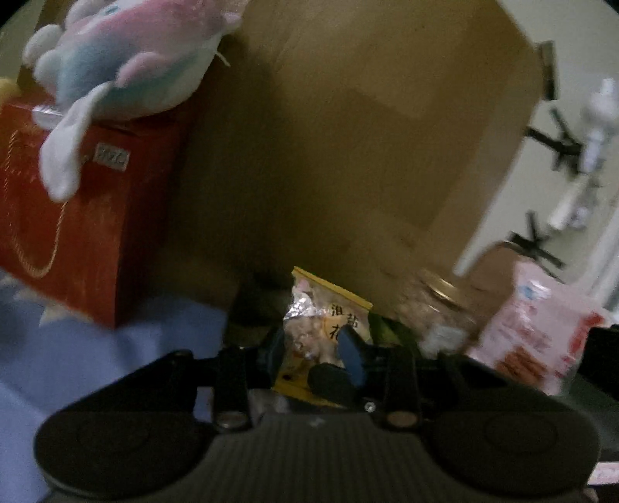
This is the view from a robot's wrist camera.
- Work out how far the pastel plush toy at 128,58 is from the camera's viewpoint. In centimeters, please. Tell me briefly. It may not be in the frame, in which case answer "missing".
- I'd estimate 12.4 centimetres.
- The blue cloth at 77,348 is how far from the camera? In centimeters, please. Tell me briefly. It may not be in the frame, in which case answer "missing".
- Its depth is about 19.3 centimetres.
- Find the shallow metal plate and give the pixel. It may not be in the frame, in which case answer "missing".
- missing
